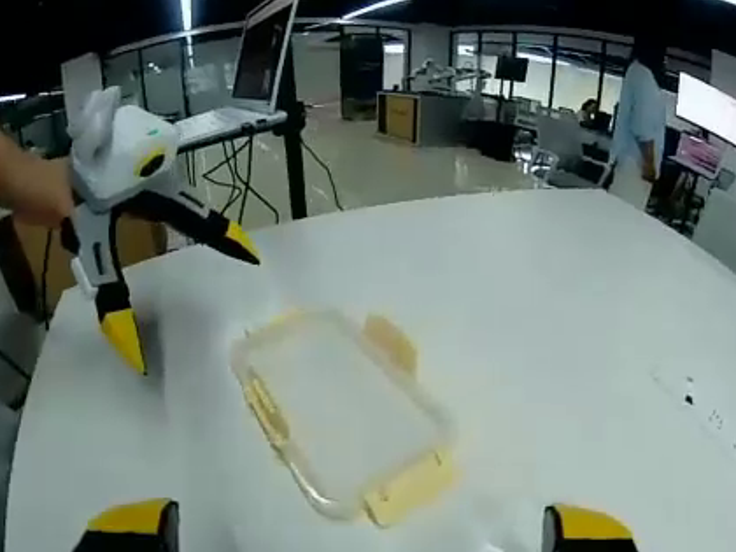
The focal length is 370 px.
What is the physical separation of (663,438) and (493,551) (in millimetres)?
188

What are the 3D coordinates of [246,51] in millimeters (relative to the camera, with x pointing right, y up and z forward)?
(-253, 498, 663)

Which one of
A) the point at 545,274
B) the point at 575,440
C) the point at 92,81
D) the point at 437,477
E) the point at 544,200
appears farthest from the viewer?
the point at 92,81

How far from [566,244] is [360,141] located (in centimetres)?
489.1

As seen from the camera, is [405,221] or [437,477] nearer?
[437,477]

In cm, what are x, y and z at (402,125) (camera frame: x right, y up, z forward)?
(48.3, 213.9, 488.9)

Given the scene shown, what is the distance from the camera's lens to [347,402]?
0.841ft

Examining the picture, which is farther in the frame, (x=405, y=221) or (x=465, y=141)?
(x=465, y=141)

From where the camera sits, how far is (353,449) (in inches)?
8.71

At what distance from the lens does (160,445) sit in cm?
21.3

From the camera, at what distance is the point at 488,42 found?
529.8 centimetres

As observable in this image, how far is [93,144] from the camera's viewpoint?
18.6 cm

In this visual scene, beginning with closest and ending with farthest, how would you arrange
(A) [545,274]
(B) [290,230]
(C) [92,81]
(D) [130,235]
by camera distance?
(A) [545,274]
(B) [290,230]
(D) [130,235]
(C) [92,81]

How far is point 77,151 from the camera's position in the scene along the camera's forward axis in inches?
7.32

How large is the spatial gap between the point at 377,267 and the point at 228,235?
17.6 centimetres

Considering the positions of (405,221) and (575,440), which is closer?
(575,440)

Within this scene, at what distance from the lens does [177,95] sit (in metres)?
5.072

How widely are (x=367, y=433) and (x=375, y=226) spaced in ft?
1.125

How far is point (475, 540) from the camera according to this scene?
0.165m

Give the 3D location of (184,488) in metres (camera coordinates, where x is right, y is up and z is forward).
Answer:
(-0.119, -0.133, 0.187)

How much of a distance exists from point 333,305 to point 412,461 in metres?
0.183

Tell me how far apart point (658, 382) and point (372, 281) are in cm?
32.3

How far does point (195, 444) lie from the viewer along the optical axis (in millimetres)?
218
